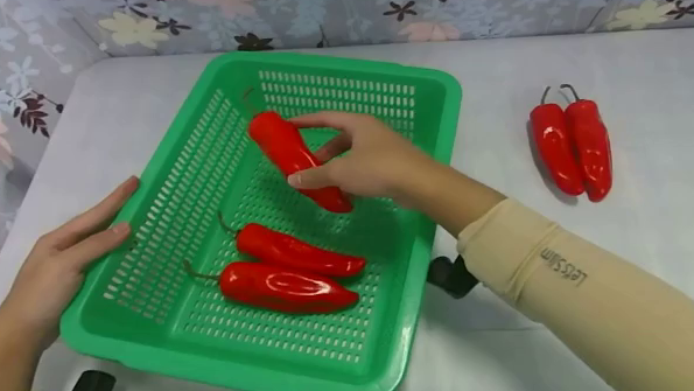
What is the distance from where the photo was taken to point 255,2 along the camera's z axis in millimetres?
648

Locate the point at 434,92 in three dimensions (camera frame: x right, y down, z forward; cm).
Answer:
(8.5, -11.1, 53.5)

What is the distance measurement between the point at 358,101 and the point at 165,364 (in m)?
0.355

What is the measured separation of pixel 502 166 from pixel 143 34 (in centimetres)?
48.7

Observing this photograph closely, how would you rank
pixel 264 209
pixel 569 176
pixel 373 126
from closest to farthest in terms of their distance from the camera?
pixel 373 126
pixel 569 176
pixel 264 209

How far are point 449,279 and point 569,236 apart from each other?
0.372 ft

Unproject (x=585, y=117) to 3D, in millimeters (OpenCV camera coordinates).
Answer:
(261, -93, 592)

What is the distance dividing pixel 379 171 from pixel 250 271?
18.2cm

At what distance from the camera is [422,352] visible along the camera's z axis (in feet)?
1.678

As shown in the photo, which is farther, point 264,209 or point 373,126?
point 264,209

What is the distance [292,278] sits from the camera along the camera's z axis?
20.43 inches

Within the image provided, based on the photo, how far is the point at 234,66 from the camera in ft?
1.951

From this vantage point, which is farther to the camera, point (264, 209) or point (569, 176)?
point (264, 209)

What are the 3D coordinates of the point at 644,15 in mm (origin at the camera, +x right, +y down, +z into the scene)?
(371, -248, 661)

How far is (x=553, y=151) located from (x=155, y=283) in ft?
1.351

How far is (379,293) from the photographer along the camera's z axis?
0.540 m

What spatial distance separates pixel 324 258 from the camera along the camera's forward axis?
0.529 m

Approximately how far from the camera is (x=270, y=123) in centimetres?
50.8

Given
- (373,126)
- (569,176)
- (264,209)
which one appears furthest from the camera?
(264,209)

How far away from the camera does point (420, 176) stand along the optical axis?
401 millimetres

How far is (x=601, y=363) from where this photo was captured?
0.325 meters

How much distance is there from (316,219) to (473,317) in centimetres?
18.8
